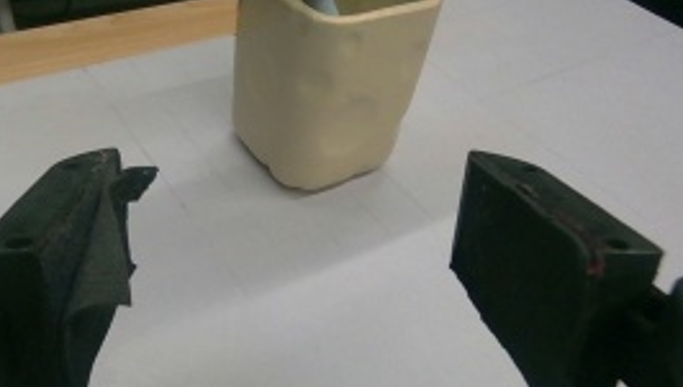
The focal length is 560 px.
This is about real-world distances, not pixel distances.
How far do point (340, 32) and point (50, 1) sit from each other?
6.076 ft

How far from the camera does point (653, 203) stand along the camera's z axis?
37.8 centimetres

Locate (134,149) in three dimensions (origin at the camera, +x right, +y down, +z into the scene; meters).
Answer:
(-0.124, -0.026, 0.322)

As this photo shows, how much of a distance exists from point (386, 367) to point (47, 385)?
0.637 ft

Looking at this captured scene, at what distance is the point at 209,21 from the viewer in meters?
0.481

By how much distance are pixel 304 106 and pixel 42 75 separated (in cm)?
20.3

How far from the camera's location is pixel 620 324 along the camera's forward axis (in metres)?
0.084

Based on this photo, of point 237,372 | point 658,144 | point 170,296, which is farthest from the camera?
point 658,144

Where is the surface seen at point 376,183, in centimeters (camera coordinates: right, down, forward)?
(1.9, -0.6, 34.2)

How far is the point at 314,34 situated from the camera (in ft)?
0.818

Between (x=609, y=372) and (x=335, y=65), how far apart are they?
0.645 ft

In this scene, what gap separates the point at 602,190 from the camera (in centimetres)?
37.8

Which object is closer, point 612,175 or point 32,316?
point 32,316

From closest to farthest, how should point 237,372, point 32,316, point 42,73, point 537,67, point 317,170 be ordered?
point 32,316, point 237,372, point 317,170, point 42,73, point 537,67

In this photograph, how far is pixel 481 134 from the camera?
39.9 cm

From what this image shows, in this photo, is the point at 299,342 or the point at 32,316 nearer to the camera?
the point at 32,316

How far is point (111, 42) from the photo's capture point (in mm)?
433

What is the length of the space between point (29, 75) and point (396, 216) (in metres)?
0.282

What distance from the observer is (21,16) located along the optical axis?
164.1 centimetres

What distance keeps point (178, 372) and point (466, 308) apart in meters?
0.144

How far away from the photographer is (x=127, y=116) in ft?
1.125

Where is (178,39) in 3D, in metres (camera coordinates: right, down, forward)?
(-0.135, -0.126, 0.451)

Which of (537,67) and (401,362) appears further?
(537,67)
